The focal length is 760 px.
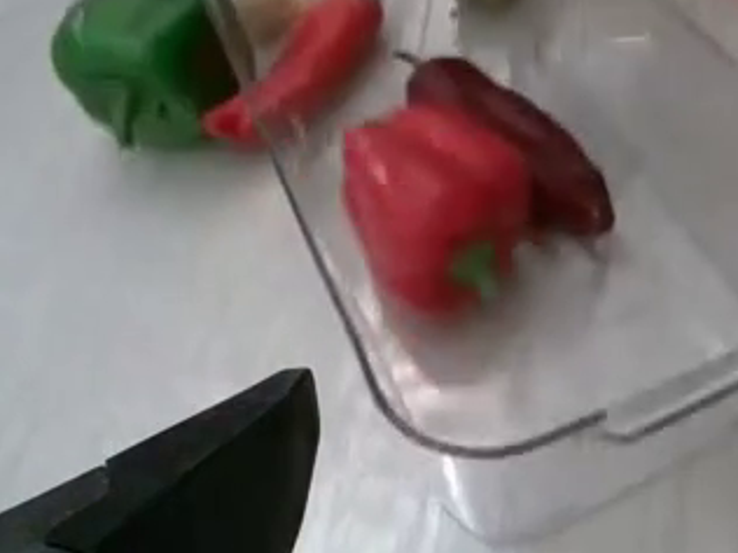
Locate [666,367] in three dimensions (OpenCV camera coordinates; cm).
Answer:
(11.8, 3.6, 28.6)

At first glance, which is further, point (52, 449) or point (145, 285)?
point (145, 285)

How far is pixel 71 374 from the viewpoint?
33.9cm

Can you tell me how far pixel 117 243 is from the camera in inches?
14.87

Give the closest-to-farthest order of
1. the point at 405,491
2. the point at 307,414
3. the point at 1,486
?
1. the point at 307,414
2. the point at 405,491
3. the point at 1,486

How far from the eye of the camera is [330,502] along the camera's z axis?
28.3 cm

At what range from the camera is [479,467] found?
0.28 meters

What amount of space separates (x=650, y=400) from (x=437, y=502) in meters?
0.09

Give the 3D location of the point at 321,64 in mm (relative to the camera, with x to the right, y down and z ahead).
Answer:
(-22, -106, 389)

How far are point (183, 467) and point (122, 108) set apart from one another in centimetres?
32.8

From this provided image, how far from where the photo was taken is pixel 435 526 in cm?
26.9

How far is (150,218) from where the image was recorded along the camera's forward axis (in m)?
0.38

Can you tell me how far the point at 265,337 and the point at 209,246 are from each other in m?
0.06

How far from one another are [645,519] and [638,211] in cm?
14.3

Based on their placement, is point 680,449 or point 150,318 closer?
point 680,449

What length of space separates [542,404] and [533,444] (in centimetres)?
1.9

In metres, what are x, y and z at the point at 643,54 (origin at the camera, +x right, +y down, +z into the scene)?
(0.149, -0.121, 0.394)

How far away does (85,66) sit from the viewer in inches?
14.76

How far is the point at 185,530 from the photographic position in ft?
0.25

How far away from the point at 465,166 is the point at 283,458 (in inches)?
7.87

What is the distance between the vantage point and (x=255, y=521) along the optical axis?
0.295 feet

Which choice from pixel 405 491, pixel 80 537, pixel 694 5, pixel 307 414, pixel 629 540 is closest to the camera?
pixel 80 537

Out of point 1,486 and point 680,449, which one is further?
point 1,486
